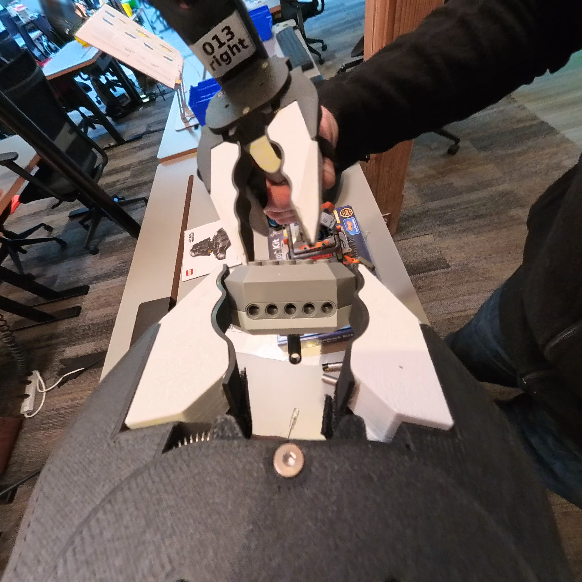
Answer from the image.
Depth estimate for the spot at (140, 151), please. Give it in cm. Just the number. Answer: 281.1
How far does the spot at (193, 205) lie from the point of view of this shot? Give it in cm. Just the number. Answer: 83.9
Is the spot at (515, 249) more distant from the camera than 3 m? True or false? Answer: False
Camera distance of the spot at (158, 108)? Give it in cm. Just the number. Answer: 332.2
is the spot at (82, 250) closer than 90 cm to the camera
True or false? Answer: False
